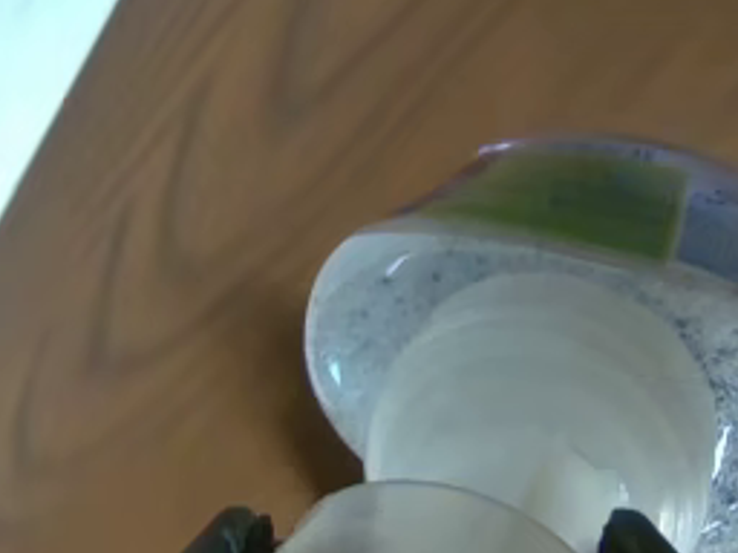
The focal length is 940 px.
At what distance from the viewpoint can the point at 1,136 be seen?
48.2 cm

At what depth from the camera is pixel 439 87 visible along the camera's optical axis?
373 millimetres

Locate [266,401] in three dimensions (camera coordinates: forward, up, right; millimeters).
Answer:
(468, -61, -49)

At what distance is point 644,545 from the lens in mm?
82

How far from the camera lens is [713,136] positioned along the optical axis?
1.046 feet

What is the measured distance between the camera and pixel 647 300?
4.77 inches

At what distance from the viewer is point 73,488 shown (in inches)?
22.60

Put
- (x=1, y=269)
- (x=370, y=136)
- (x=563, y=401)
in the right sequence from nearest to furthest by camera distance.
(x=563, y=401), (x=370, y=136), (x=1, y=269)

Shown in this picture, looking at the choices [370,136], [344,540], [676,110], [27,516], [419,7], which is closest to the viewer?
[344,540]

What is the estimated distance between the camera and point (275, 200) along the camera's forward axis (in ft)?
1.423

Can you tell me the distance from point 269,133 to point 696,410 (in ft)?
1.083

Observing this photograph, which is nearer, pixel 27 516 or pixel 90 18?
pixel 90 18

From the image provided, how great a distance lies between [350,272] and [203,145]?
322mm

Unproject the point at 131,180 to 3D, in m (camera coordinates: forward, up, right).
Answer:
(0.481, 0.049, -0.120)

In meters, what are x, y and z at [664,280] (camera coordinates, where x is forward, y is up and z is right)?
(0.120, -0.001, 0.039)

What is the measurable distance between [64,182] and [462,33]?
0.251 meters

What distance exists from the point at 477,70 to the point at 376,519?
29.9 centimetres

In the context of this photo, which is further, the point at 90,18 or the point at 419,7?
the point at 90,18

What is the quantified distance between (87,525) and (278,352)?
0.672 ft

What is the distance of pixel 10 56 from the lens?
43.4 cm

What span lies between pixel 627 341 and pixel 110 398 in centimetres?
45.6

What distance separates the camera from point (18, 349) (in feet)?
1.863

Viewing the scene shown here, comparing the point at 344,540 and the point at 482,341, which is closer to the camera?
the point at 344,540
